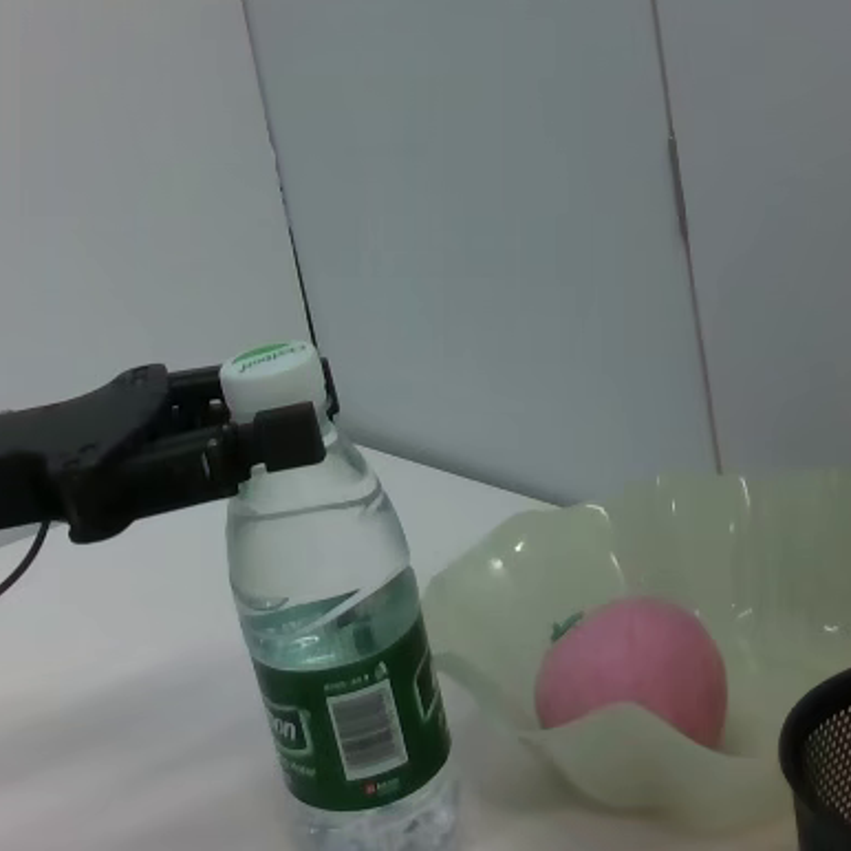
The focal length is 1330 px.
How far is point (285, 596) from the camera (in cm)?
41.9
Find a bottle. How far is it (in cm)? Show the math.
Position in the image: (320, 554)
Endpoints: (241, 625), (414, 582)
Apparent size = sqrt((414 - 241)^2 + (625 - 582)^2) = 178 px
True size ≈ 5.8 cm
Depth = focal length * true size / apparent size = 1330 * 5.8 / 178 = 43.3 cm
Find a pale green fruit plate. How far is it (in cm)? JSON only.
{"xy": [814, 574], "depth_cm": 53.9}
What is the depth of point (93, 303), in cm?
88.7
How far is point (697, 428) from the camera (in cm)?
62.1
